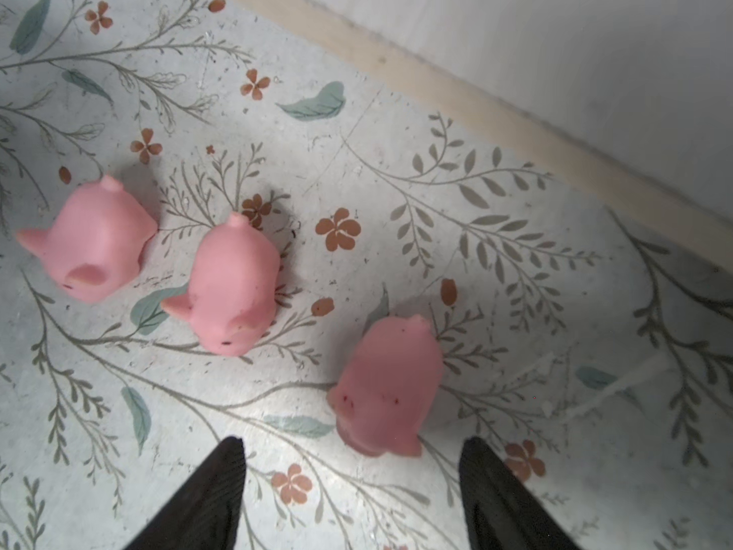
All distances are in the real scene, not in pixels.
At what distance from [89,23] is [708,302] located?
27.2 cm

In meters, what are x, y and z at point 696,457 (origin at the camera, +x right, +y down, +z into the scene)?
(0.111, 0.058, 0.122)

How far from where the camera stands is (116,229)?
0.400 ft

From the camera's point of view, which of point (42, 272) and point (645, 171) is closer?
point (645, 171)

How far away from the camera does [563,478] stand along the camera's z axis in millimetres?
126

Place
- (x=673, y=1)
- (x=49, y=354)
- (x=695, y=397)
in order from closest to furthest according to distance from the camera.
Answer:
(x=673, y=1)
(x=695, y=397)
(x=49, y=354)

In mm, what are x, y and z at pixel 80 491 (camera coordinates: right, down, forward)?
(-125, 88, 146)

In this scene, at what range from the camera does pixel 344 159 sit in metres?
0.135

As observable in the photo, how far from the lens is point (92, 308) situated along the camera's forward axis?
0.479 ft

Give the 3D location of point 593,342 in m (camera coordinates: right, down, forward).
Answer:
(0.081, 0.022, 0.125)

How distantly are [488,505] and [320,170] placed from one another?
114 mm

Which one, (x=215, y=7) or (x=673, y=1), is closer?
(x=673, y=1)

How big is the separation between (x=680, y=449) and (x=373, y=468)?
0.106 m

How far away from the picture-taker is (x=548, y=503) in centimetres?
12.7

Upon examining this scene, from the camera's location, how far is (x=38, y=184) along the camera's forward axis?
14.9 cm

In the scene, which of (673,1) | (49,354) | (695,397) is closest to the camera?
(673,1)

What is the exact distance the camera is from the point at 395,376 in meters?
0.107

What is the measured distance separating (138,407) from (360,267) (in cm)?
11.0

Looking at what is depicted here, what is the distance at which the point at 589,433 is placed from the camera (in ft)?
0.412

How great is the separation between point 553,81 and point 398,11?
3.3cm

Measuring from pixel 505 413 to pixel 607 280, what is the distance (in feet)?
0.189

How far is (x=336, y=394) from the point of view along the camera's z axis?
0.365 ft

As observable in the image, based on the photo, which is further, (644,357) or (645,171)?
(644,357)
